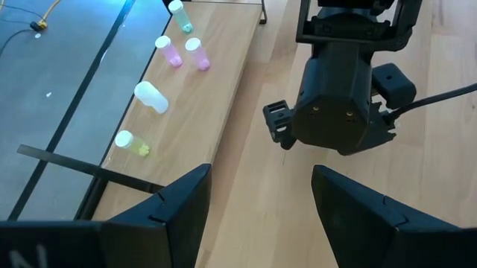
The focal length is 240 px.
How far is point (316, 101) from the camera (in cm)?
17.7
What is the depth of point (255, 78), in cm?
48.3
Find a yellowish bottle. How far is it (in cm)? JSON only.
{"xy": [127, 141], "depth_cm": 36.5}
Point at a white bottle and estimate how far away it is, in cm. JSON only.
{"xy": [147, 94], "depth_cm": 39.4}
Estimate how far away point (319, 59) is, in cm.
19.4
